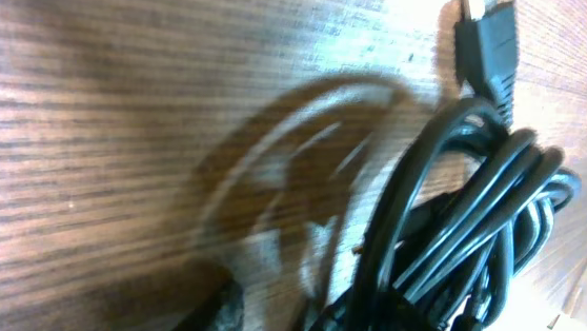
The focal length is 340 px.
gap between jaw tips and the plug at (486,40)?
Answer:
approx. 99 millimeters
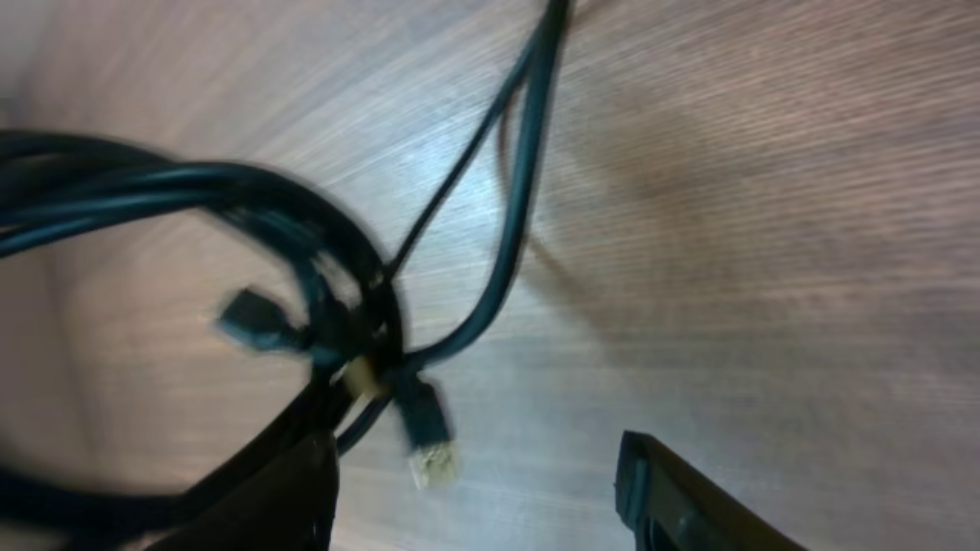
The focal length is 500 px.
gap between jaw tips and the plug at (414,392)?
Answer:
approx. 59 millimeters
